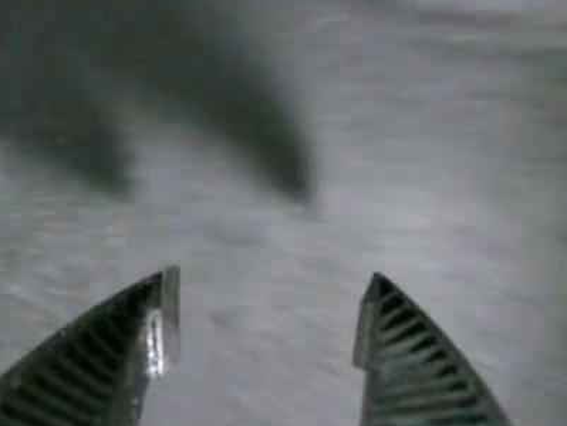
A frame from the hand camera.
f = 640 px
Along the viewing direction, how far away is the point at 355,30? Answer in a sentence.

In this image, the depth of the point at 355,30 is roughly 12.6 cm.

How far away from the viewer does the point at 562,365 sit? Answer in a sentence.

Looking through the camera, the point at 562,365 is about 16.4 cm away.

which is deeper the point at 377,315 or the point at 508,264
Answer in a sentence.

Comparing the point at 508,264 and the point at 377,315, the more distant object is the point at 508,264.

Tell me the distance from the viewpoint to the point at 17,168. Answer in a sentence.

Along the camera's viewing axis, the point at 17,168 is 13.1 cm out.

